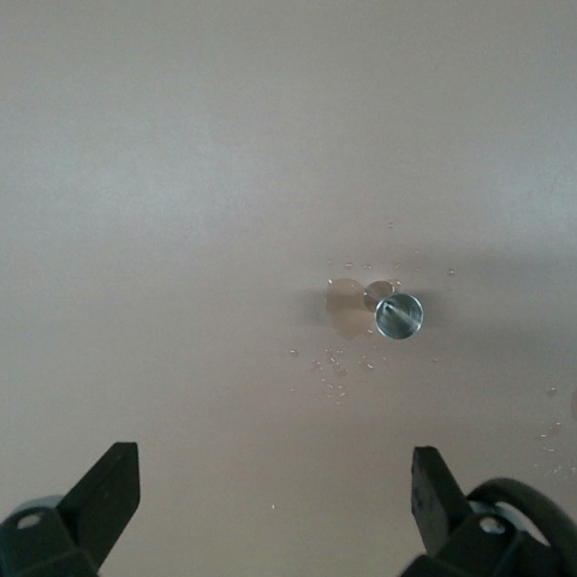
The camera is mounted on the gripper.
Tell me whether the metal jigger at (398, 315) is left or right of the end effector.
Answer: Right.
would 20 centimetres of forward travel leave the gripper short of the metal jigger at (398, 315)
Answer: Yes.
